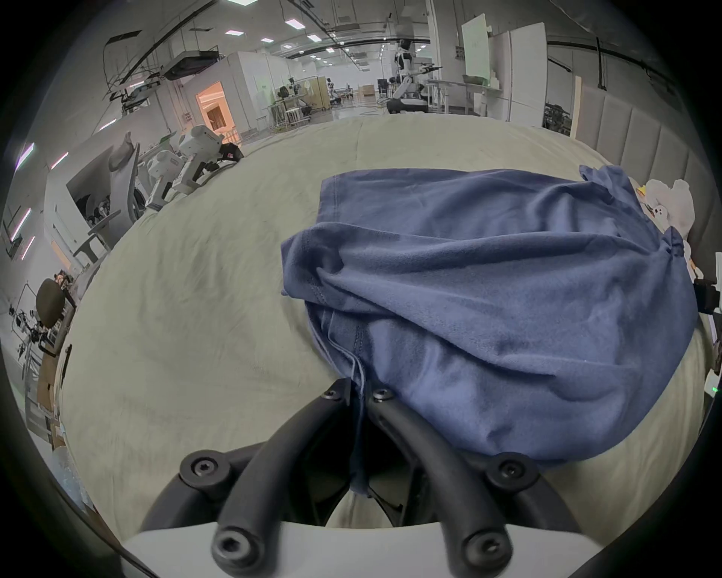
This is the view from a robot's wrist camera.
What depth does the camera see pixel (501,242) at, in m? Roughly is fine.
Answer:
Close to 0.12m.
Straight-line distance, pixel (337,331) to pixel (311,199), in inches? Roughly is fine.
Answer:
Best guess: 6in.
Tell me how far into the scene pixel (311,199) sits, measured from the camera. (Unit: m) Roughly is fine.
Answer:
About 0.22m.
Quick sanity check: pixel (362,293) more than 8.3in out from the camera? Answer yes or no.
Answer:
no
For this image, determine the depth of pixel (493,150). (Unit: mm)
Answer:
Estimated at 281mm.
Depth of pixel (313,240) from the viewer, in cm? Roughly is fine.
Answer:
It's roughly 13cm from the lens.
